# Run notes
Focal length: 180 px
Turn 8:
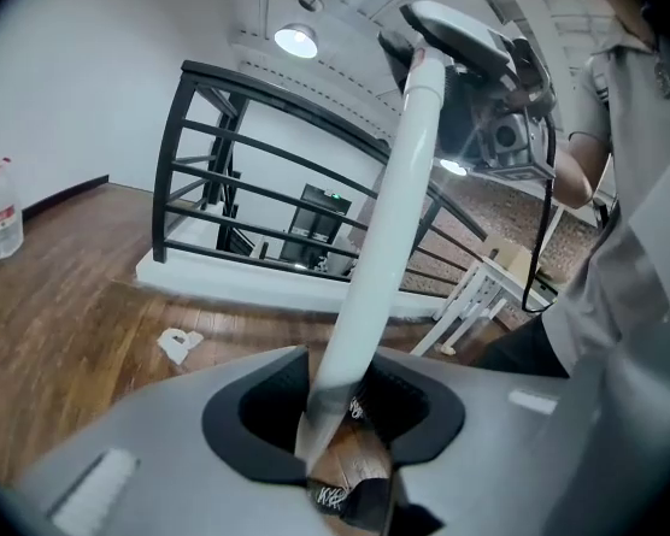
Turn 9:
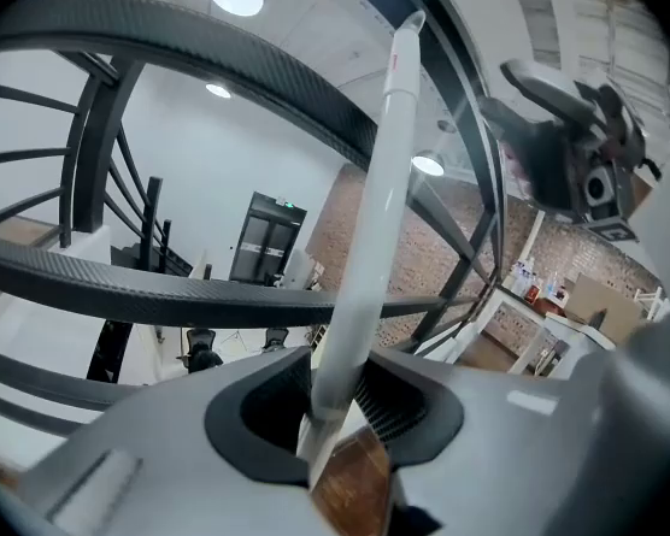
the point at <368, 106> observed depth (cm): 303
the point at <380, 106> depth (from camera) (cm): 287
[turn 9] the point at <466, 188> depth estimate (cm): 301
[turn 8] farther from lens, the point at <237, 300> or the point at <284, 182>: point at <284, 182>
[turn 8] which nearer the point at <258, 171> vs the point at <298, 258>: point at <258, 171>
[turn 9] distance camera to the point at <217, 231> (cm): 460
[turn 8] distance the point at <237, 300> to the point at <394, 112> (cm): 530
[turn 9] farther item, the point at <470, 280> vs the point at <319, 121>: point at <470, 280>
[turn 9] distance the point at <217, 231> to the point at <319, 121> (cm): 569
